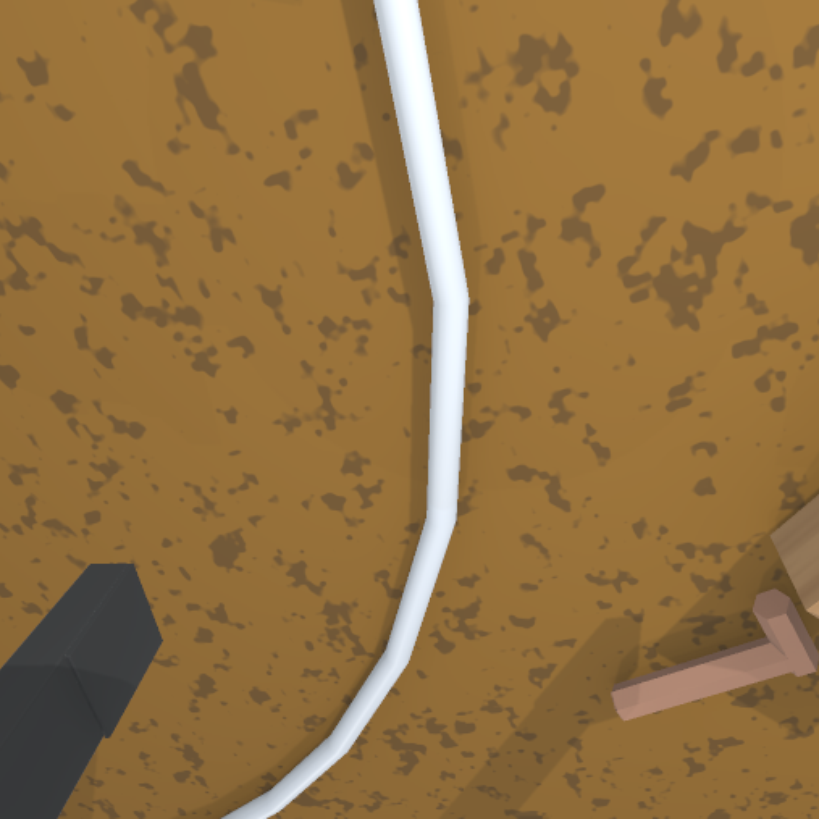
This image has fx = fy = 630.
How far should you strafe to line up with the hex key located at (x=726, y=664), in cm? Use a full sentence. The lateral move that lines the hand up with the hex key located at (x=726, y=664) is 5.1 centimeters right.
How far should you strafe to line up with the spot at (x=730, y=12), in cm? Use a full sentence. The lateral move that lines the hand up with the spot at (x=730, y=12) is 3.3 centimeters right.
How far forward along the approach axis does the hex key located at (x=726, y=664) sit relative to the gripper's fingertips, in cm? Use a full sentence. Along the gripper's pointing direction, the hex key located at (x=726, y=664) lies ahead of the fingertips by 2.6 centimeters.
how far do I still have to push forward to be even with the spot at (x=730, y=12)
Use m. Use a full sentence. The forward distance from the fingertips along the gripper's axis to the spot at (x=730, y=12) is 0.035 meters.
